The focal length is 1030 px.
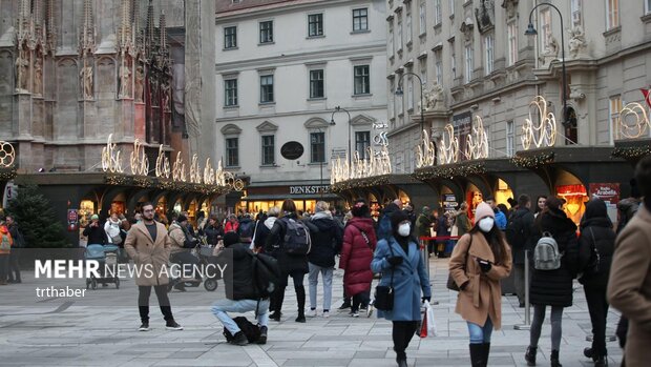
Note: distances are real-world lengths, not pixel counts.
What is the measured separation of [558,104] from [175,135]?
90.2 ft

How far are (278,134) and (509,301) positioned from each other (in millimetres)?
58997

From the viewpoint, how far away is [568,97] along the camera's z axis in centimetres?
3362

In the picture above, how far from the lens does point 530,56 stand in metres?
37.3

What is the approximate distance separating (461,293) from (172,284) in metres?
14.9

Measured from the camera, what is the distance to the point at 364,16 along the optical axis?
74062mm

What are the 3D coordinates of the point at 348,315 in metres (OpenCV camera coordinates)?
(0.38, 2.25, 17.58)

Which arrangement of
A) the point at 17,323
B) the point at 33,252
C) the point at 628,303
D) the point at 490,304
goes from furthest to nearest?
the point at 33,252 → the point at 17,323 → the point at 490,304 → the point at 628,303

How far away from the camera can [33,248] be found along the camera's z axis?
31.1m

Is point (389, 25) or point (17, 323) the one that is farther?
point (389, 25)

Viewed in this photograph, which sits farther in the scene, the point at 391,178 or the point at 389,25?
the point at 389,25

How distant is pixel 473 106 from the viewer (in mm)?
44719

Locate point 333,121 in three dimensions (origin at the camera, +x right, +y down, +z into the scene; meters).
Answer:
(0.57, -4.45, 74.06)

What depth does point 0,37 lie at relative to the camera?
42.0 metres

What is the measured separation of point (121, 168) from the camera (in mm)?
44188

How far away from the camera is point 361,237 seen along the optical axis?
1642 cm

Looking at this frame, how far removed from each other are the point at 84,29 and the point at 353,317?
30.1m

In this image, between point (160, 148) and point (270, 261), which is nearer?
point (270, 261)

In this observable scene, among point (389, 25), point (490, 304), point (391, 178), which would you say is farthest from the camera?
point (389, 25)

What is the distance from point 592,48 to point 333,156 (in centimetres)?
4254

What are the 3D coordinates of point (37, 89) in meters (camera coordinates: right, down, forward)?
(-11.98, -3.88, 42.88)

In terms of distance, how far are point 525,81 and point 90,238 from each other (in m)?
17.7

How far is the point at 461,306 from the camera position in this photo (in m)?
10.0
